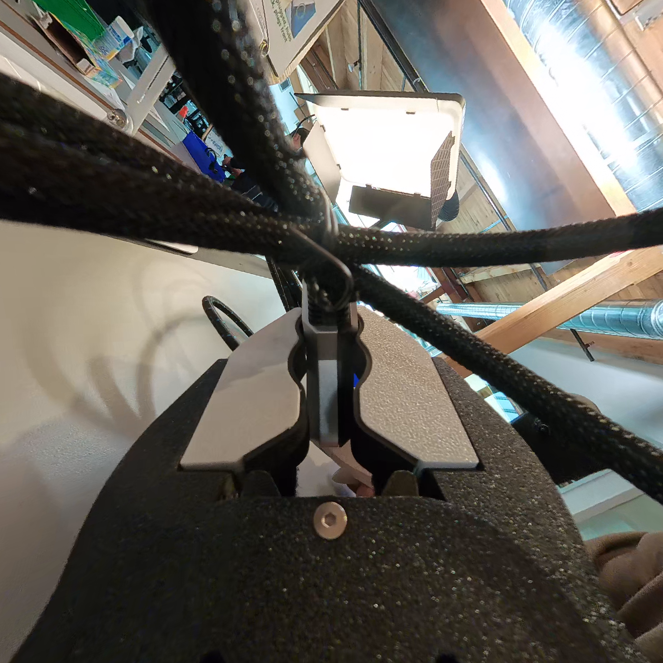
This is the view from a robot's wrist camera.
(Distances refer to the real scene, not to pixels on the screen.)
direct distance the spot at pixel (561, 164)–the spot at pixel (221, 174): 2.41 m
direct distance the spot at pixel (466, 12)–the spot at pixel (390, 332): 2.96 m
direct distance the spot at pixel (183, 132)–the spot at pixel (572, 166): 2.86 m
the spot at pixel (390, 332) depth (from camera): 0.11 m
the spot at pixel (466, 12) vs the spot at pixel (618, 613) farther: the spot at pixel (466, 12)
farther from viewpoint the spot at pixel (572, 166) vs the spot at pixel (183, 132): the spot at pixel (183, 132)
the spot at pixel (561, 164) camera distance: 1.86 m
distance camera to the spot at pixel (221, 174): 2.17 m
